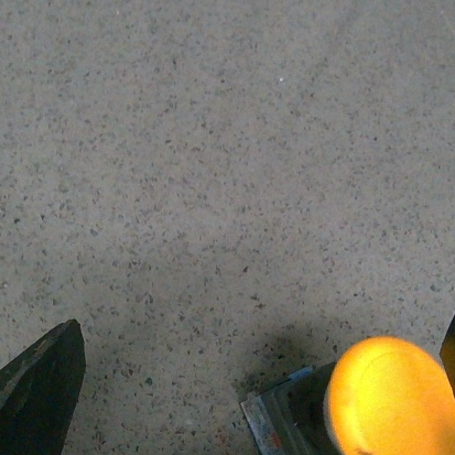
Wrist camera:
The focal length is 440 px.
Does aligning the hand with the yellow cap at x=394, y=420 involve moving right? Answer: yes
